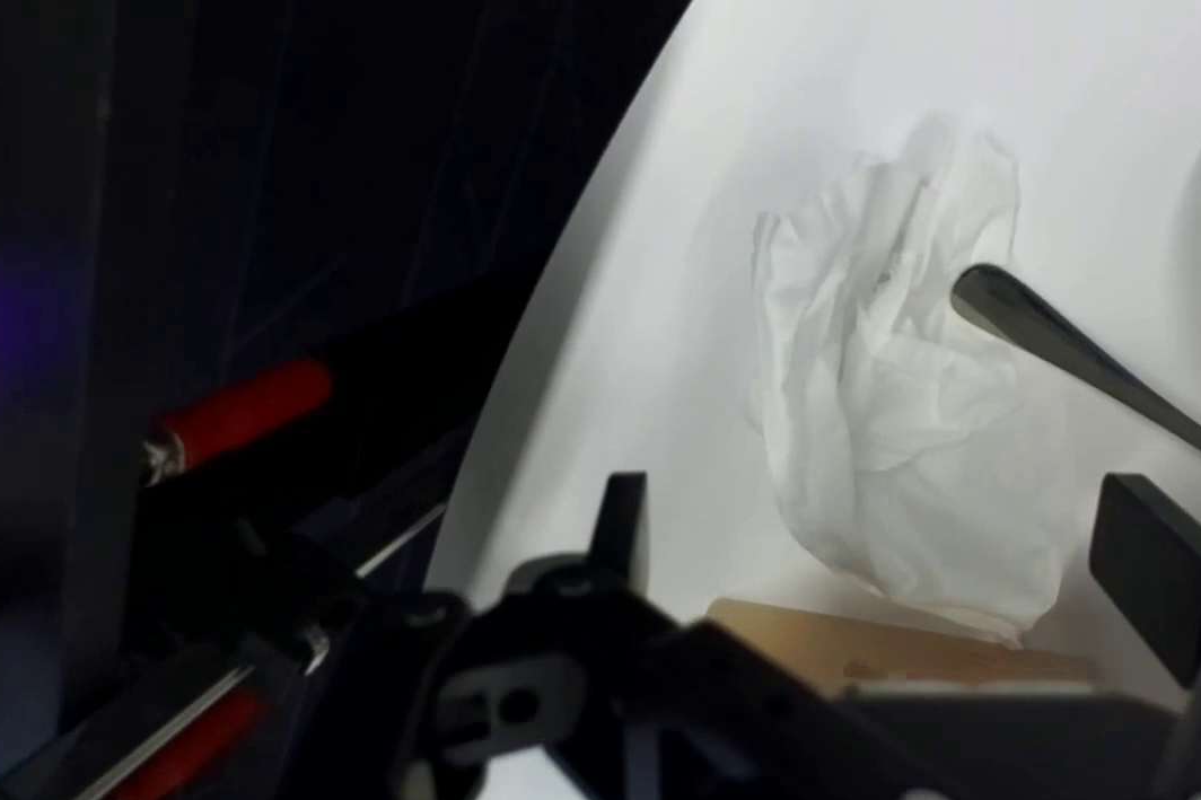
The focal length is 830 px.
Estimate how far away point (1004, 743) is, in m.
0.089
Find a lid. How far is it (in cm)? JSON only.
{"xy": [794, 639], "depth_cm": 30.4}
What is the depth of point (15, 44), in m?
0.136
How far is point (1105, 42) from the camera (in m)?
0.223
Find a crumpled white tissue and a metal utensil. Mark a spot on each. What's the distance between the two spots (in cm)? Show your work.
Crumpled white tissue: pixel (912, 394), depth ≈ 24.4 cm
Metal utensil: pixel (1097, 361), depth ≈ 25.0 cm
Offset in the image plane ≈ 5.8 cm
Depth offset = 25.0 − 24.4 = 0.6 cm
Total distance = √(offset in the image plane² + depth offset²) = √(5.8² + 0.6²) = 5.8 cm
